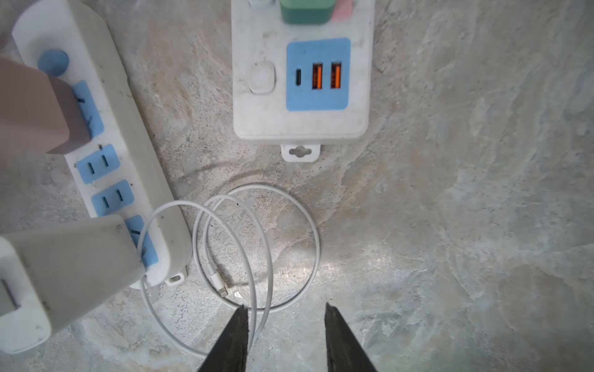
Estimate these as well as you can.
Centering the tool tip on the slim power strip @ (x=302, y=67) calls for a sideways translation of 7 mm to the right.
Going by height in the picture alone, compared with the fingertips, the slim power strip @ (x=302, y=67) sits higher.
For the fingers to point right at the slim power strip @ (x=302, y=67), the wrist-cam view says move up.
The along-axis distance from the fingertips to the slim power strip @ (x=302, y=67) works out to 72 mm.
